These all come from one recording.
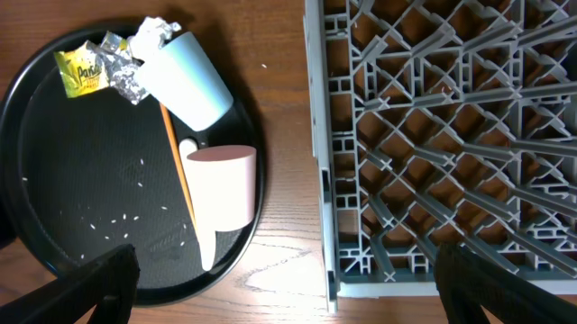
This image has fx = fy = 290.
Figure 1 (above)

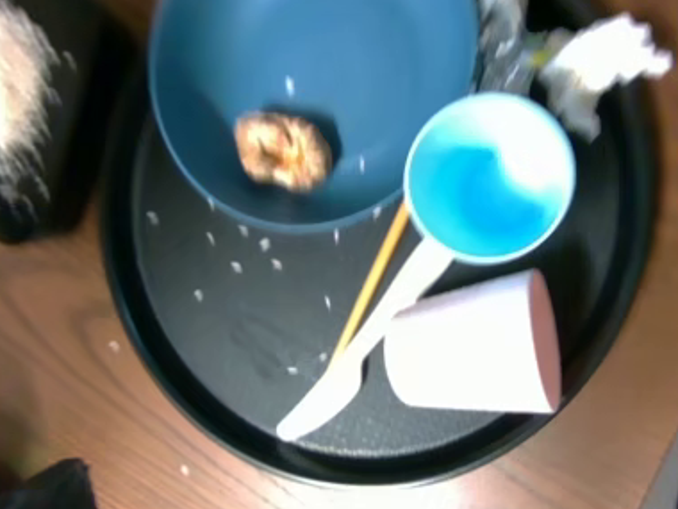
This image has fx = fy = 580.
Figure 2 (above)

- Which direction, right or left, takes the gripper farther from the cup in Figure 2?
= left
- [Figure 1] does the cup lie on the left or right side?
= left
